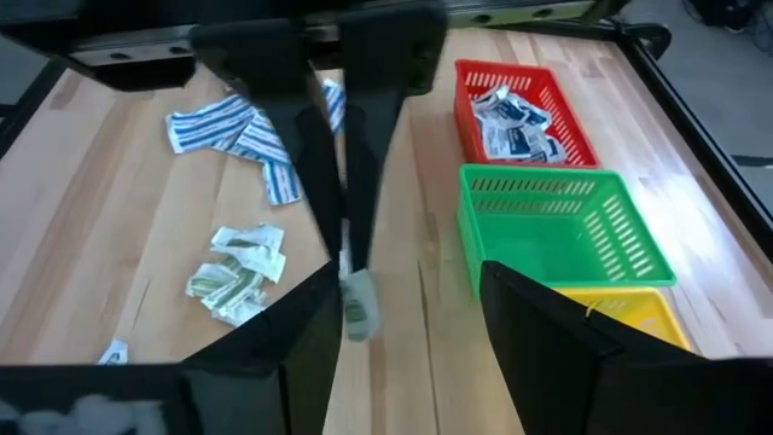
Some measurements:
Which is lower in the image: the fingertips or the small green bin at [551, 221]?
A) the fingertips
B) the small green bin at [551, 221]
A) the fingertips
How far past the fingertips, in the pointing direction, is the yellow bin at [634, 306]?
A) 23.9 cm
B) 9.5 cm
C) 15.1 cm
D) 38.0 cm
C) 15.1 cm
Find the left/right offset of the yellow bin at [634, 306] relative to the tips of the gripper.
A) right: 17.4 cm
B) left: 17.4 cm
A) right: 17.4 cm
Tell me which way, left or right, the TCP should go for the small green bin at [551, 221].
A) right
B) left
A) right
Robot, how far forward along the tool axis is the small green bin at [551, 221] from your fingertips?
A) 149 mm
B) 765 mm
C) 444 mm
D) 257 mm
D) 257 mm
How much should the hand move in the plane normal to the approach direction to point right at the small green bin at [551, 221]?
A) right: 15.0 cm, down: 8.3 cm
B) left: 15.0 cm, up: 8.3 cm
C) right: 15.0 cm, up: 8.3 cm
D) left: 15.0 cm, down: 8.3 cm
A) right: 15.0 cm, down: 8.3 cm
